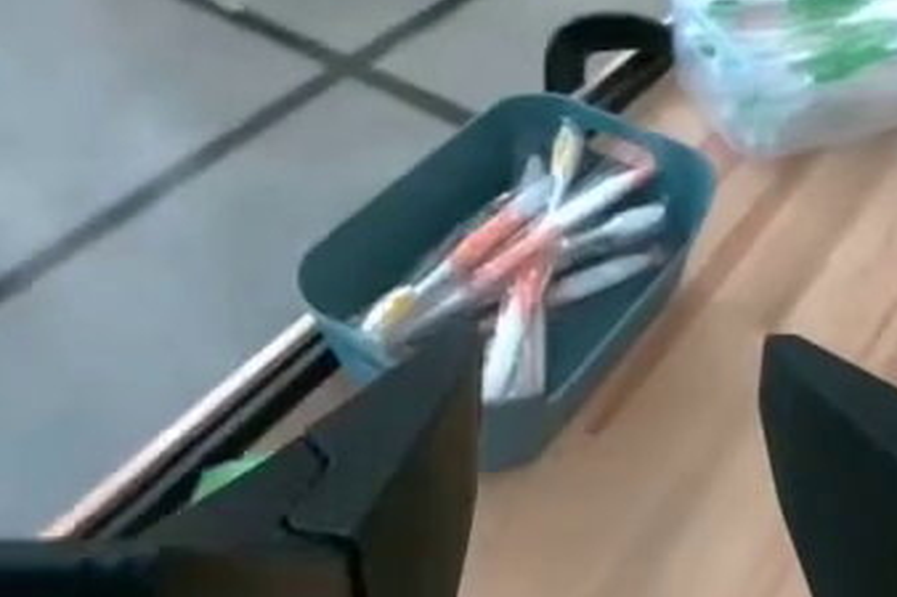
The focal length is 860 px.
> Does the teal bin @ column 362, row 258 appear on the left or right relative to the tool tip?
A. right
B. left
B. left
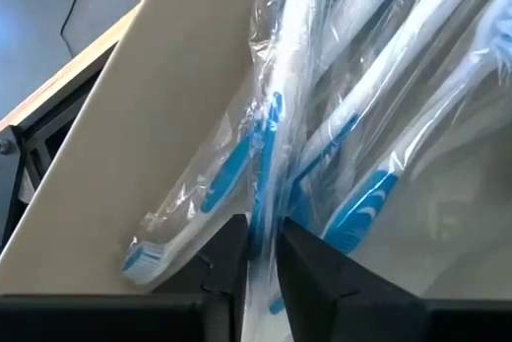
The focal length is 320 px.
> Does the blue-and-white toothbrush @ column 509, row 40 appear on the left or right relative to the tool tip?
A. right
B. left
A. right
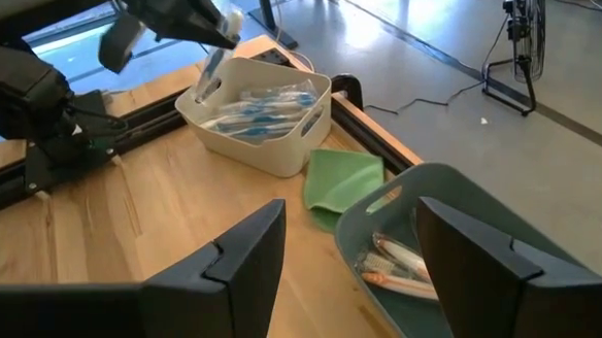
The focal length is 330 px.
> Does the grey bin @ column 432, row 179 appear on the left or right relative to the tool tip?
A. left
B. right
B. right
